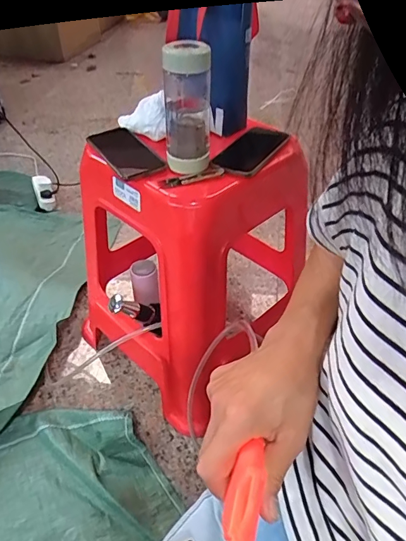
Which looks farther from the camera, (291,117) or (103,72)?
(103,72)

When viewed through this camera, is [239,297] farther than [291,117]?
Yes

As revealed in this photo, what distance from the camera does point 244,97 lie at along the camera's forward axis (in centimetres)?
76.0

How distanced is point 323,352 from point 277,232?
40.94 inches

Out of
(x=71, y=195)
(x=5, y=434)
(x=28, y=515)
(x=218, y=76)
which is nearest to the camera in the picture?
(x=218, y=76)

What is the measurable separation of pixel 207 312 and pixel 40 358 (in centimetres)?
44.5

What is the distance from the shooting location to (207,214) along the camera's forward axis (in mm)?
633

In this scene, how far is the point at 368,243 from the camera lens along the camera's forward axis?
29.5cm

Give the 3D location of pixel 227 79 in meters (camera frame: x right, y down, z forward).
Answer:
(0.040, -0.313, 0.712)

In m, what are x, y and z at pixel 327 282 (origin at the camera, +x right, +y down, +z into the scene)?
(0.113, 0.011, 0.392)

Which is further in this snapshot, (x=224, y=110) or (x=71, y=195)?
(x=71, y=195)

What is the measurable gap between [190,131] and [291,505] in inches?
19.37

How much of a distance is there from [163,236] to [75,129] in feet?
4.714

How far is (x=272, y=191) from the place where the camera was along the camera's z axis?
2.262 ft

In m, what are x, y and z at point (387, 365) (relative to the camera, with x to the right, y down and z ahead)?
(0.116, 0.060, 0.273)

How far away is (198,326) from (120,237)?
65.4 cm

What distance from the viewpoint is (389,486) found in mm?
279

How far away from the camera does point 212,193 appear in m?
0.630

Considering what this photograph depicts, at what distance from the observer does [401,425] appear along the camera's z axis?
0.877ft

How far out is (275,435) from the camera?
1.050 ft

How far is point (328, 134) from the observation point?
91.2cm

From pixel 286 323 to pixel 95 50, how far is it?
2.484m

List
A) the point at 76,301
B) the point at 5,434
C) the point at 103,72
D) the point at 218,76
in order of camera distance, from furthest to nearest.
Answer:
the point at 103,72 > the point at 76,301 > the point at 5,434 > the point at 218,76
